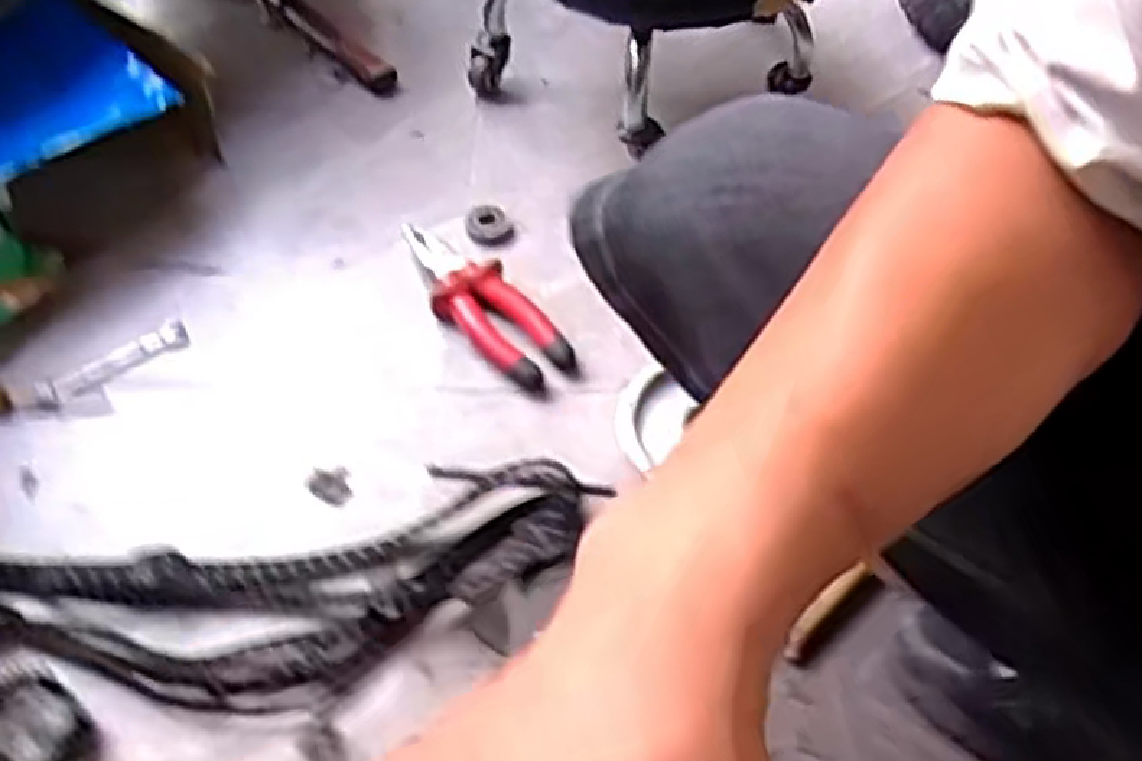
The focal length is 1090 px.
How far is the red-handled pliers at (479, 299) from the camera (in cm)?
89.5
